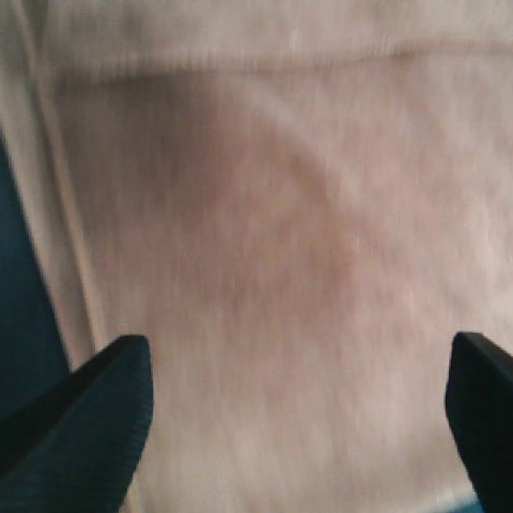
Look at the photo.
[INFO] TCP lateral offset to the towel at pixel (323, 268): Right by 11 mm.
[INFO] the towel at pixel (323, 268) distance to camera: 206 mm.
